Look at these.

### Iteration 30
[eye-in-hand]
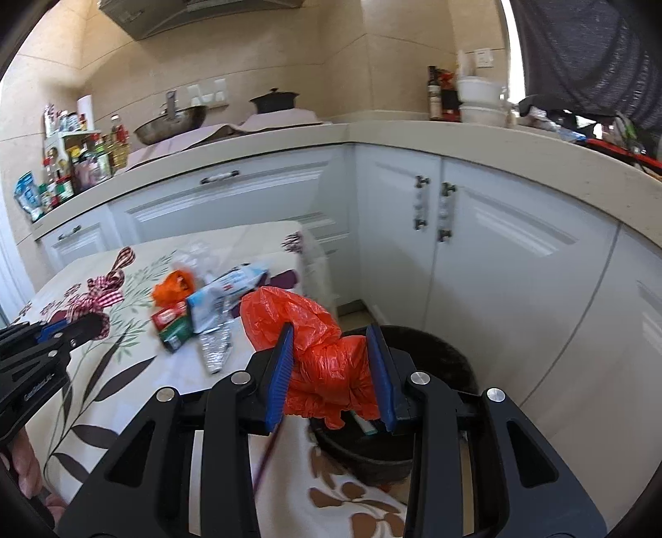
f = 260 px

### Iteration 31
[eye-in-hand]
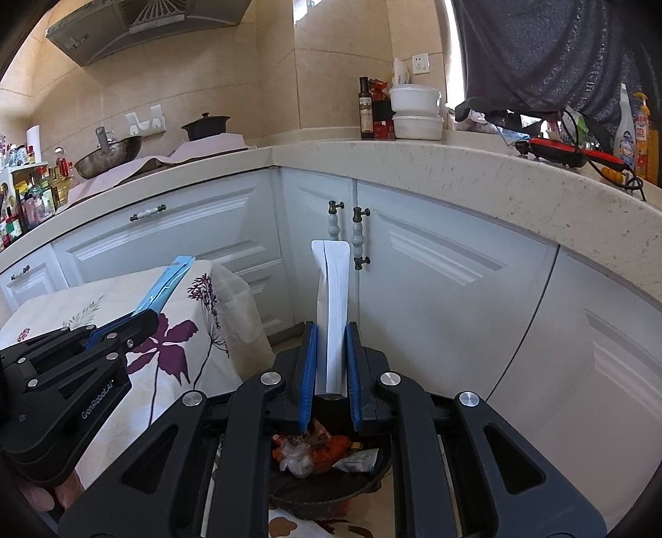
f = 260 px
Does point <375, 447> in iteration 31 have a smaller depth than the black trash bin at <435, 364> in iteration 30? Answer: Yep
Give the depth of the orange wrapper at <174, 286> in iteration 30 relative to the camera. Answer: Around 25.1cm
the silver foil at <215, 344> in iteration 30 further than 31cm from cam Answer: Nope
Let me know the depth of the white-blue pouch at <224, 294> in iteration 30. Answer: Around 24.0cm
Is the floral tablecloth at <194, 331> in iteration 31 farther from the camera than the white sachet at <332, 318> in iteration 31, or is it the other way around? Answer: The floral tablecloth
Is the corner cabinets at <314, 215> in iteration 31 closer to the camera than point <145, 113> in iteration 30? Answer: Yep
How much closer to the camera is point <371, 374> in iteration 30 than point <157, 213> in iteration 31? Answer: 49.7cm
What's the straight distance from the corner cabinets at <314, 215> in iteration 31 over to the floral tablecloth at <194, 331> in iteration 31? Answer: Around 41.5cm
